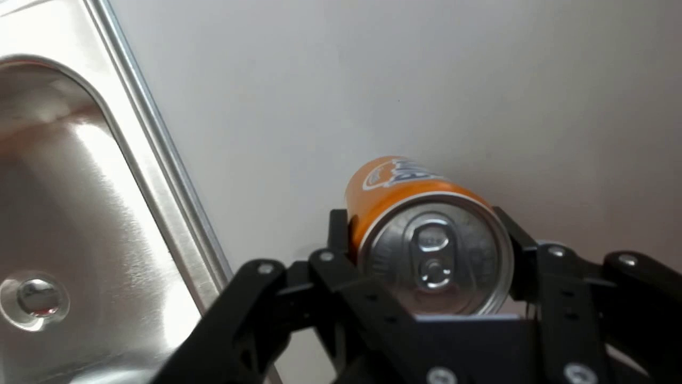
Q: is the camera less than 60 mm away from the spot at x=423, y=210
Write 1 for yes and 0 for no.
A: 0
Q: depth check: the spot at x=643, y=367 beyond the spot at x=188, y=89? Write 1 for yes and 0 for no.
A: 0
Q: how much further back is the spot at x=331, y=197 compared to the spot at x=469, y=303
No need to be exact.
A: 144 mm
